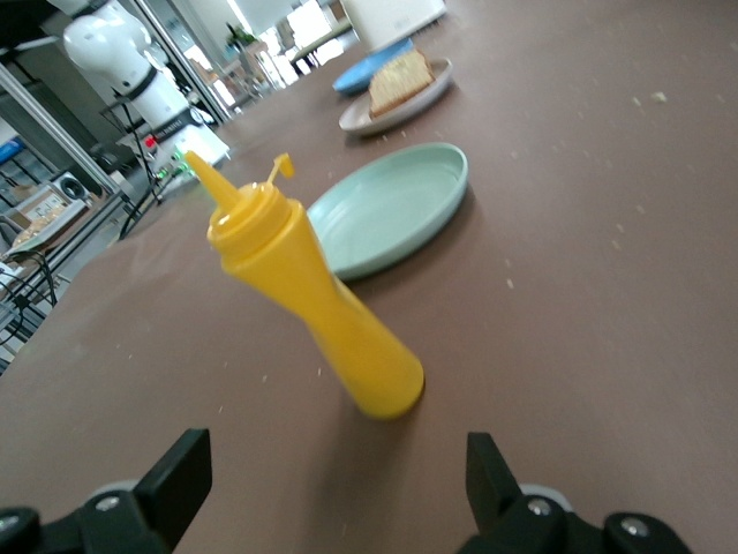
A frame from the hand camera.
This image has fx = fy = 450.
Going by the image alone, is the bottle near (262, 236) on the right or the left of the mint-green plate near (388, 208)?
Left
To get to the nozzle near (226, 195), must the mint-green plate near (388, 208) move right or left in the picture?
Left
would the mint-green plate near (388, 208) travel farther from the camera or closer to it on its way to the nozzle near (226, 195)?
Closer
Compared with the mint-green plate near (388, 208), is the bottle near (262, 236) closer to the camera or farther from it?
Closer
